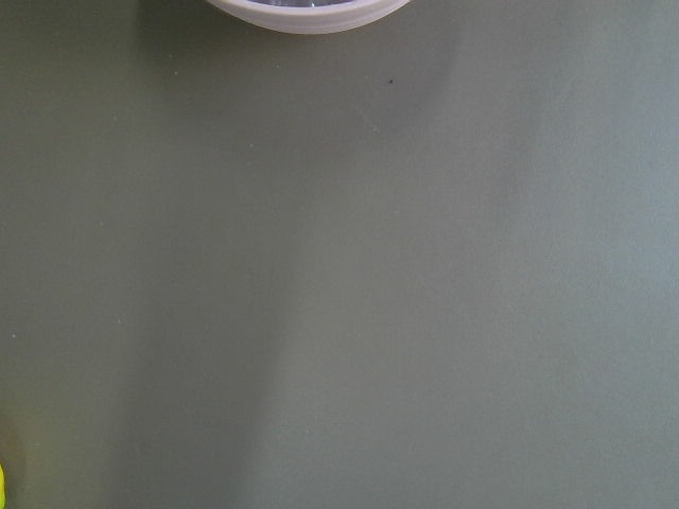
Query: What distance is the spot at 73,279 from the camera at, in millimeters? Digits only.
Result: 320
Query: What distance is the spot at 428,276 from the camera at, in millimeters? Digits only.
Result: 313
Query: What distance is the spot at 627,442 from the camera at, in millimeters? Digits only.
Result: 312
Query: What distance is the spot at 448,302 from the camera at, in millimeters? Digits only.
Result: 313
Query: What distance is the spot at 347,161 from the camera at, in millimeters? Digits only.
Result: 312
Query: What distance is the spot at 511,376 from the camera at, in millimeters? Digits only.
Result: 313
